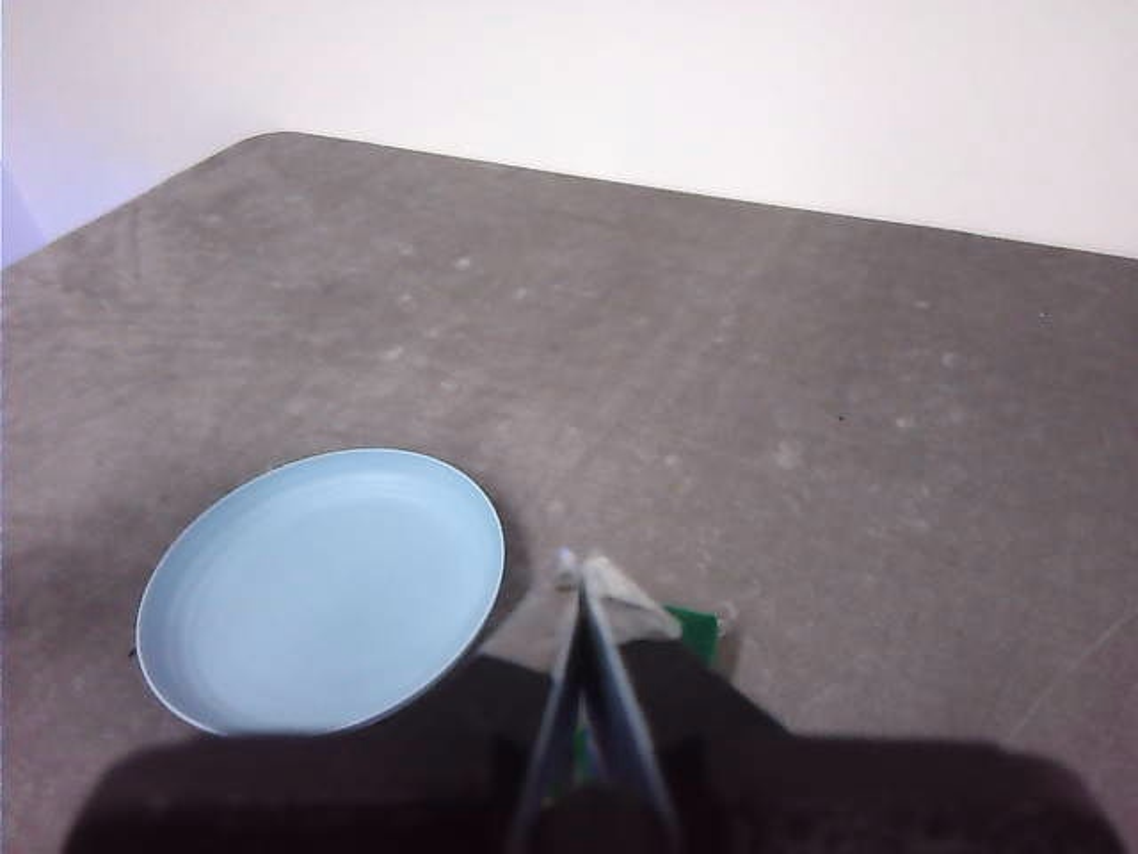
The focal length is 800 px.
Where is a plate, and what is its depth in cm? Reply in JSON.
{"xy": [333, 586], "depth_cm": 47.3}
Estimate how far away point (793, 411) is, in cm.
56.4
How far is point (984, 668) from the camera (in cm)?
41.0
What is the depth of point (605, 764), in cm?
11.1
